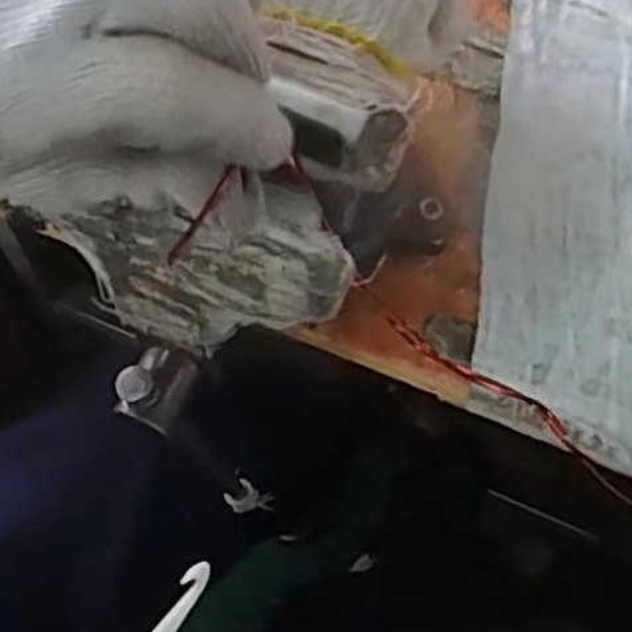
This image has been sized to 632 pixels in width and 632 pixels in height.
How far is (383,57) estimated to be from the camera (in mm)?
321

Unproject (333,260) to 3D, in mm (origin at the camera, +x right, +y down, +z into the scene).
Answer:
(5, -17, 266)

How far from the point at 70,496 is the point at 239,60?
0.31m

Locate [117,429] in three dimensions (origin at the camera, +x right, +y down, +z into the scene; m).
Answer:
(-0.108, 0.062, 0.461)

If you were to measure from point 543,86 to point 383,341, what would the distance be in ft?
0.56

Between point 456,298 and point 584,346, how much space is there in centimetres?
6.0

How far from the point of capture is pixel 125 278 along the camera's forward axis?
0.922 ft

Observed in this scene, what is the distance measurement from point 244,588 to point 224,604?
0.03 metres

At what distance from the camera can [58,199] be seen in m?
0.24

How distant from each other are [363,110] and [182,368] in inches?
4.46

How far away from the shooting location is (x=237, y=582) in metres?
1.11

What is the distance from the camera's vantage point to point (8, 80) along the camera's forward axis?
0.19 metres

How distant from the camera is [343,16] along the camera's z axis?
1.058ft

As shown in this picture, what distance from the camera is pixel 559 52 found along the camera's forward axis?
1.523 ft

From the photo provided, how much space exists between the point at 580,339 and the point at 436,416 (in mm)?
589

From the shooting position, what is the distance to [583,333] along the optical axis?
39.4 cm

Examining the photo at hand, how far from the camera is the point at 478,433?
97.0cm

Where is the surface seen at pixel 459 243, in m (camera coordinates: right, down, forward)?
(0.067, -0.035, 0.415)
